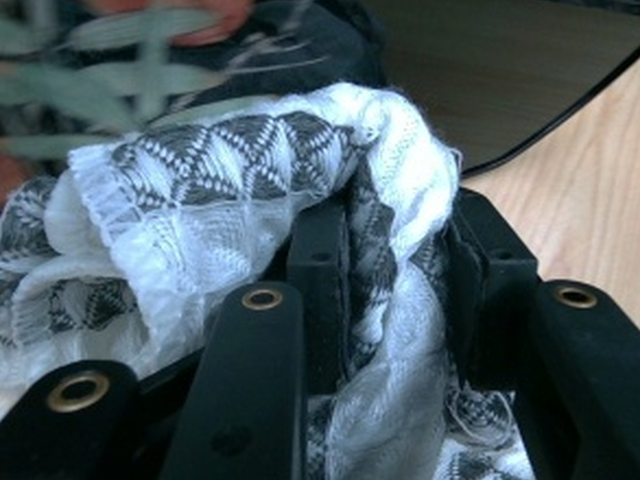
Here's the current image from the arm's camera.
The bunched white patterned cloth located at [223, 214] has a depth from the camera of 0.085 metres.
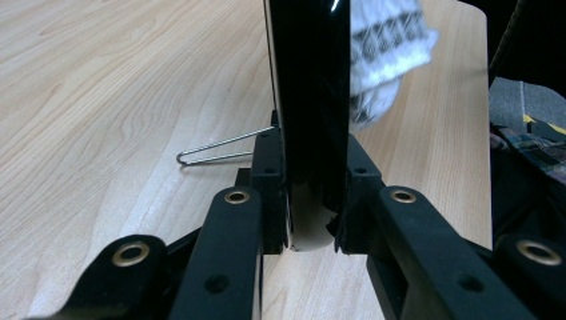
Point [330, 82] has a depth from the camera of 0.067 metres.
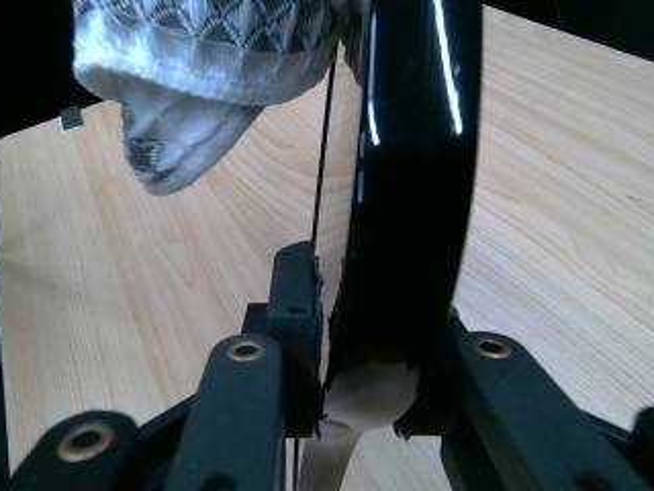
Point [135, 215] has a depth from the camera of 0.353 metres.
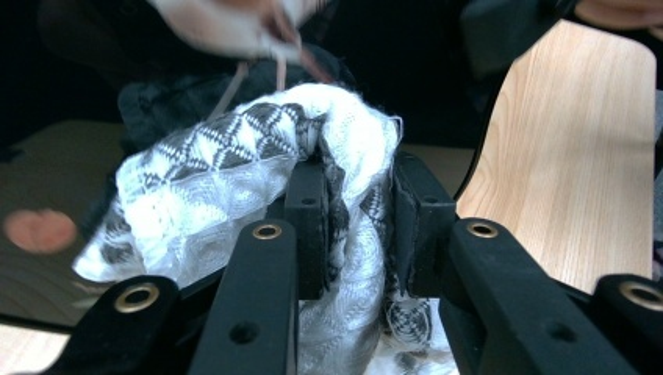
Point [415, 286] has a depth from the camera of 0.072 metres.
